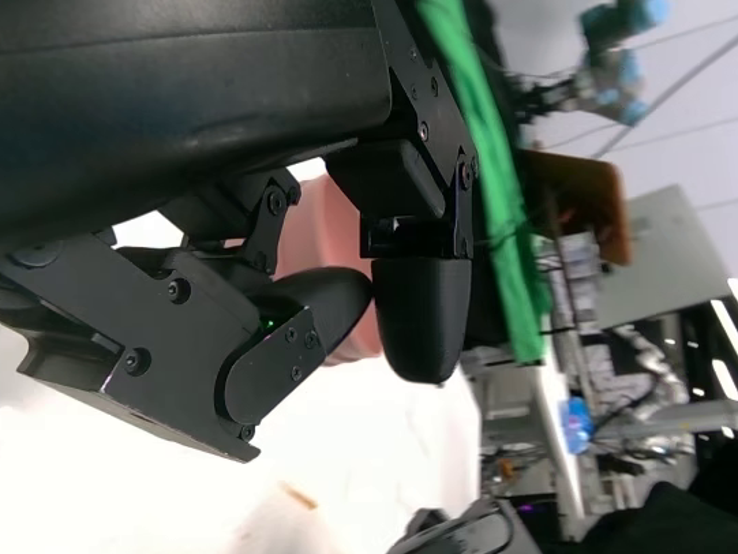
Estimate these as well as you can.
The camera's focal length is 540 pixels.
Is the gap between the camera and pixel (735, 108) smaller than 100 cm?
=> No.
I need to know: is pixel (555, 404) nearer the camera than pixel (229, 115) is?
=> No.
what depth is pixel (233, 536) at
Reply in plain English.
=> Pixel (233, 536) sits about 31.2 cm away.
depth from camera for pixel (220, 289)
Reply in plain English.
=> Pixel (220, 289) sits about 9.7 cm away.
